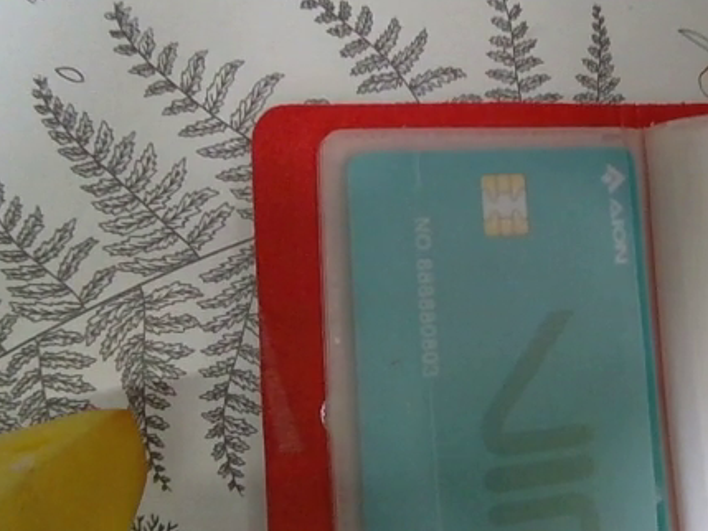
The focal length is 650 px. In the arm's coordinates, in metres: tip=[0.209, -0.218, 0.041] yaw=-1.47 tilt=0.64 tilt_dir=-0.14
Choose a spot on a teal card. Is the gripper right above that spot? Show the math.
Teal card: at (502, 381)
Where the gripper would land: (444, 417)
Offset right in the image: about 0.011 m
Offset up in the image: about 0.005 m
Image right, in the arm's axes = (cos(yaw), sin(yaw)) = (cos(-1.47), sin(-1.47)) = (0.101, -0.995)
Image up, in the arm's axes = (-sin(yaw), cos(yaw)) = (0.995, 0.101)
Move = offset right * image right + offset up * image up = 0.011 * (0.101, -0.995) + 0.005 * (0.995, 0.101) = (0.006, -0.010) m
Target = tip + move = (0.209, -0.218) + (0.006, -0.010) = (0.215, -0.228) m
Distance to move = sqrt(0.006^2 + (-0.010)^2) = 0.012 m
Lined up (within 0.02 m)? 0.012 < 0.02, so yes
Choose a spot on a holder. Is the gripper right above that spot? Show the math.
Holder: at (287, 348)
Where the gripper would land: (444, 417)
Offset right in the image: about -0.027 m
Offset up in the image: about 0.012 m
Image right, in the arm's axes = (cos(yaw), sin(yaw)) = (cos(-1.47), sin(-1.47)) = (0.101, -0.995)
Image up, in the arm's axes = (-sin(yaw), cos(yaw)) = (0.995, 0.101)
Move = offset right * image right + offset up * image up = -0.027 * (0.101, -0.995) + 0.012 * (0.995, 0.101) = (0.009, 0.028) m
Target = tip + move = (0.209, -0.218) + (0.009, 0.028) = (0.218, -0.190) m
Distance to move = sqrt(0.009^2 + 0.028^2) = 0.029 m
Lined up (within 0.02 m)? 0.029 >= 0.02, so no
